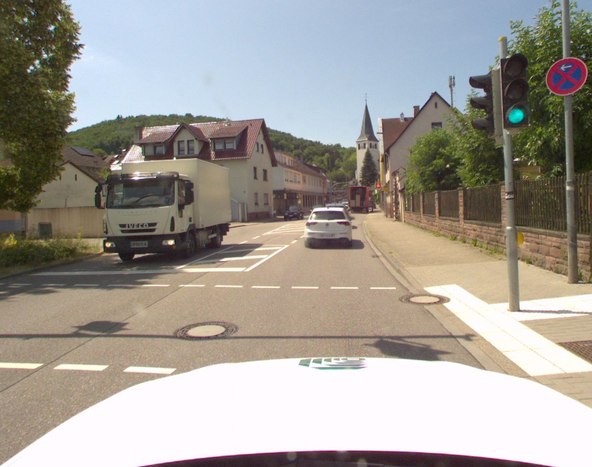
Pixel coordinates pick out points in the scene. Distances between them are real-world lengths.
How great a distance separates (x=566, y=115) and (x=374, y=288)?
4757 millimetres

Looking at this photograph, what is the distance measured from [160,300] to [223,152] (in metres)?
39.7

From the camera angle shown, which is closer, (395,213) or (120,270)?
(120,270)

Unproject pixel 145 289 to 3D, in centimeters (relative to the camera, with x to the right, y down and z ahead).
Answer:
(-274, 100, 792)

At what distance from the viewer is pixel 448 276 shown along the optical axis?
7.86m

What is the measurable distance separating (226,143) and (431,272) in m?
39.9

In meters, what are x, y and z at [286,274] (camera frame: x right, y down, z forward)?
(-0.18, 0.88, 9.14)

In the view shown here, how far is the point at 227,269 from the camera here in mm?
9984

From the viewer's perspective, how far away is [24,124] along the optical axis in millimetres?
11092

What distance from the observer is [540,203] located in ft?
26.5

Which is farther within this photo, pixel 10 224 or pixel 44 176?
pixel 10 224

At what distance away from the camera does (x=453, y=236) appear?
14.1 metres

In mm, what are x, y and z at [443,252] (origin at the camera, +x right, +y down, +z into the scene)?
(4189, 509, 11269)

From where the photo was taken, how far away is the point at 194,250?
43.5ft

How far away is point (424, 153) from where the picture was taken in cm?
2076

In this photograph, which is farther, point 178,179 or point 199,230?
point 199,230

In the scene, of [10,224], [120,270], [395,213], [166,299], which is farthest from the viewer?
[395,213]

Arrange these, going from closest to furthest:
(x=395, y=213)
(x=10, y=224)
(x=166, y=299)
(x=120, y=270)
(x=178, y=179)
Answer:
(x=166, y=299) → (x=120, y=270) → (x=178, y=179) → (x=10, y=224) → (x=395, y=213)

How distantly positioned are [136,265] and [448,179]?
15.1 m

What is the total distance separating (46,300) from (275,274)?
13.6ft

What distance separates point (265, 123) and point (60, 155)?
36635 millimetres

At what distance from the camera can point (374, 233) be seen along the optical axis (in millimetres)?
19978

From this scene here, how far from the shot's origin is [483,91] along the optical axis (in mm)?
5483
